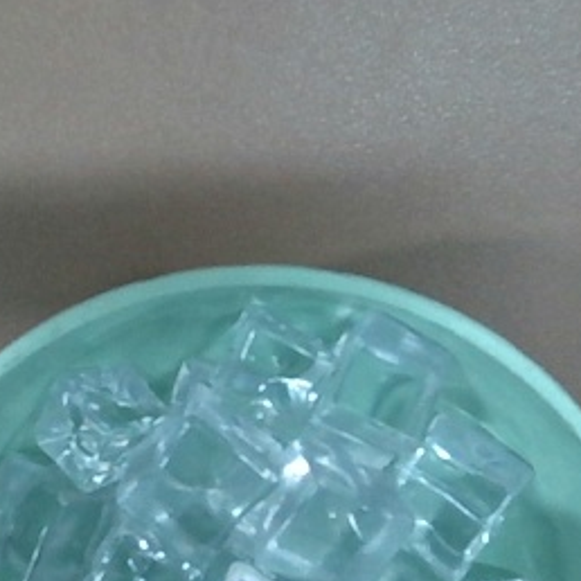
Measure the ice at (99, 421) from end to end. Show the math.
Real size: about 2.0 cm
Opposite edges: (58, 380), (130, 452)
Size in the image = sqrt((130 - 58)^2 + (452 - 380)^2) = 102 px
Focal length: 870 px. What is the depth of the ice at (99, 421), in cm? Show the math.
Distance from the camera = focal length * real size / size in the image = 870 * 2.0 / 102 = 17.1 cm
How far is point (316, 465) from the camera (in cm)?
16.8
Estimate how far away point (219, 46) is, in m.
0.18
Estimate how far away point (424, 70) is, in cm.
18.0
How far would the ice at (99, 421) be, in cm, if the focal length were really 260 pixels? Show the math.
Distance from the camera = focal length * real size / size in the image = 260 * 2.0 / 102 = 5.1 cm
